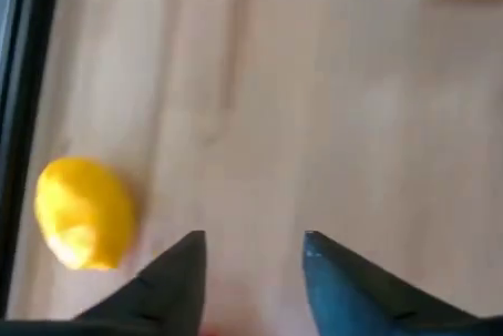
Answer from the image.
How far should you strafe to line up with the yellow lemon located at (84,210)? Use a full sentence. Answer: To line the gripper up with the yellow lemon located at (84,210), it needs to move 8.4 cm to the left.
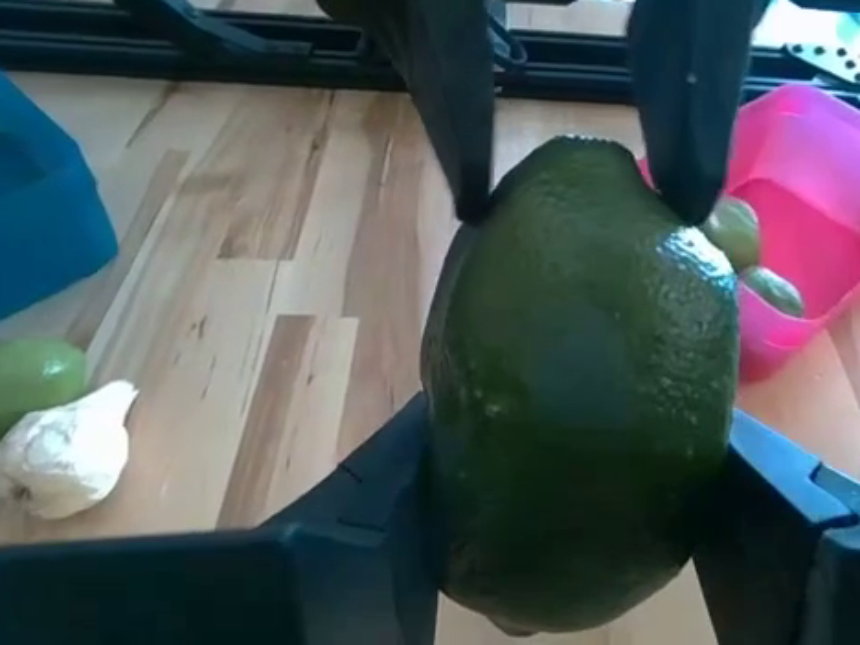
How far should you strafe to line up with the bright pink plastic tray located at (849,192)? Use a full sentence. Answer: To line the gripper up with the bright pink plastic tray located at (849,192), it needs to move 20.8 cm to the right.
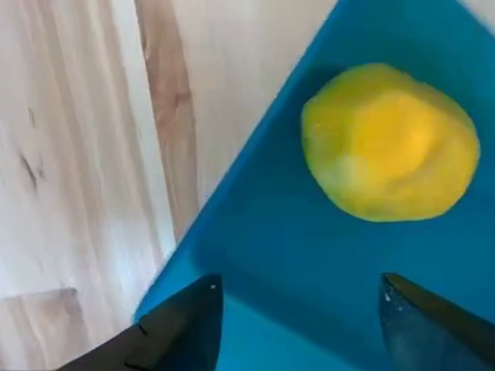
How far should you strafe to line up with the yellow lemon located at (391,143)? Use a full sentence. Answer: To line the gripper up with the yellow lemon located at (391,143), it needs to move 2.9 cm to the right.
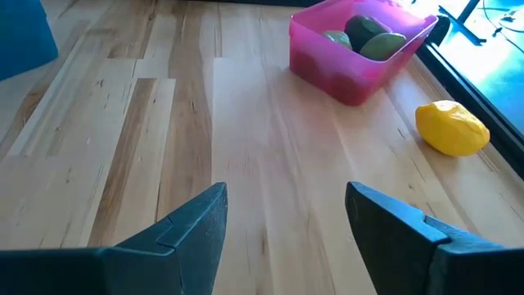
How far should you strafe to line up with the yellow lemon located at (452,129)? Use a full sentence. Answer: To line the gripper up with the yellow lemon located at (452,129), it needs to move 17.2 cm to the right.
